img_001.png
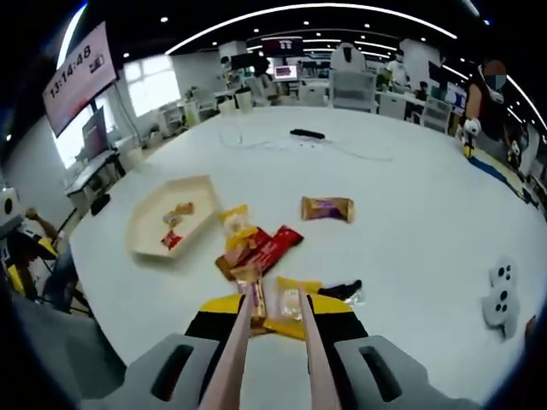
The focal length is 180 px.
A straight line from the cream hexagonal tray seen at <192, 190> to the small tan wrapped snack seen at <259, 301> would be 0.284 m long.
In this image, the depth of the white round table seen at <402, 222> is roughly 0.245 m.
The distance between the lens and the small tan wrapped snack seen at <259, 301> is 0.172 m.
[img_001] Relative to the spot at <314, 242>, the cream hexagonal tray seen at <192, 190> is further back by 0.115 m.
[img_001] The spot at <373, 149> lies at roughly 0.435 m from the camera.
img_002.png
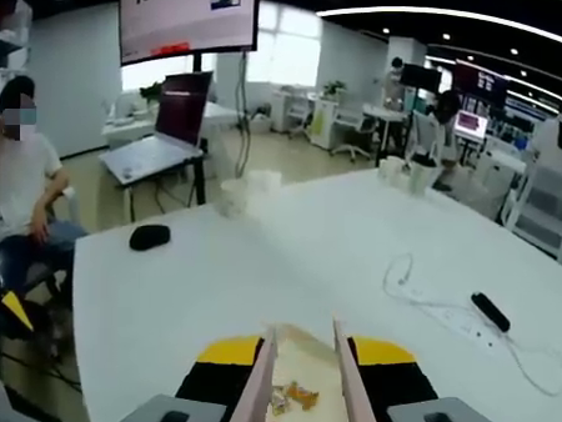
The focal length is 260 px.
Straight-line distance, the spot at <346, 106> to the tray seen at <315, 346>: 3.735 m.
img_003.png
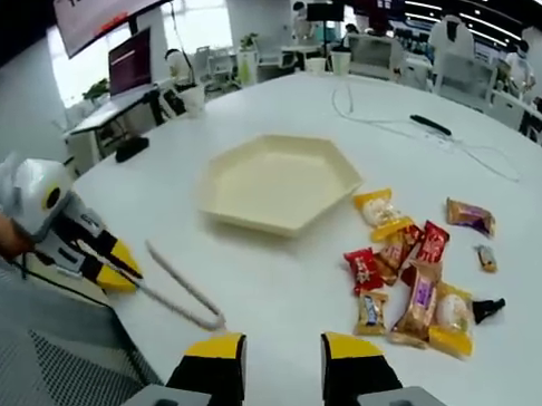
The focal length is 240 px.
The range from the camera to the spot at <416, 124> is 0.481 m.
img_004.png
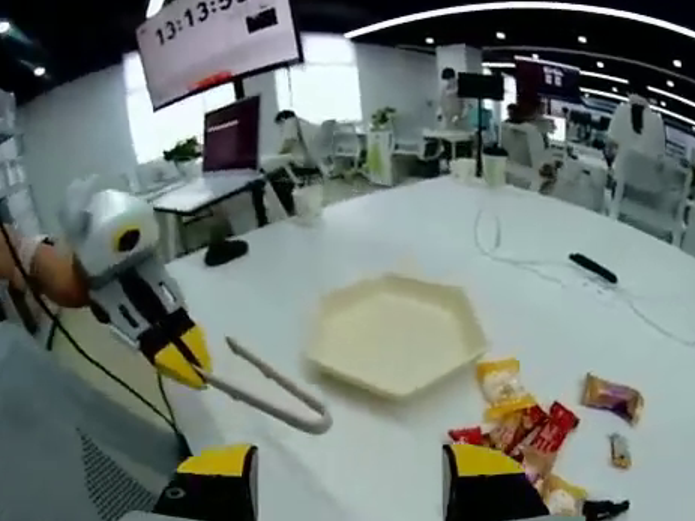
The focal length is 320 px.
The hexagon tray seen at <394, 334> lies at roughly 0.378 m from the camera.
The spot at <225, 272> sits 0.584 m from the camera.
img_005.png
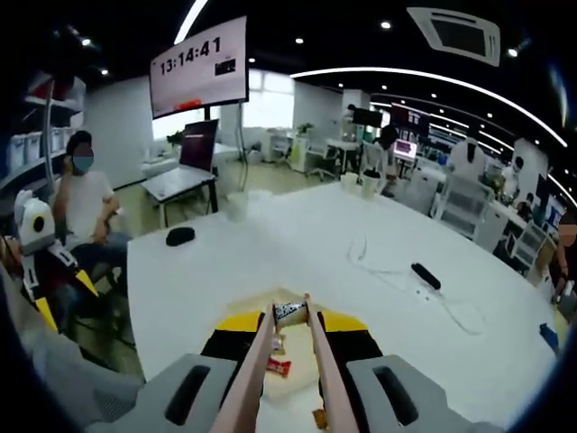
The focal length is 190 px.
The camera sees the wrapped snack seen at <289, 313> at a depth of 0.116 m.
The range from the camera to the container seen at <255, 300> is 0.347 m.
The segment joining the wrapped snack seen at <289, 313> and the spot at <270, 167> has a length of 4.452 m.
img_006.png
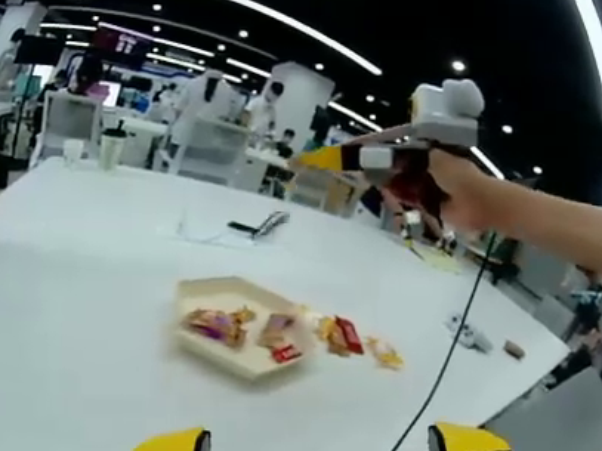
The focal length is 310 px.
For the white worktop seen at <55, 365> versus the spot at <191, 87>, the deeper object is the spot at <191, 87>.
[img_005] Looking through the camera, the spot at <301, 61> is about 3.420 m away.
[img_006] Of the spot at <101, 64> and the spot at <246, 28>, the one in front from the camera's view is the spot at <101, 64>.
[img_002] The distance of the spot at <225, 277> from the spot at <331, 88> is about 3.948 m.
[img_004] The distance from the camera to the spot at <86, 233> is 0.175 m.
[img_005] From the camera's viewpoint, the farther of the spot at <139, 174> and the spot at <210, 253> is the spot at <139, 174>.
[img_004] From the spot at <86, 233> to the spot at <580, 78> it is 3.164 m.
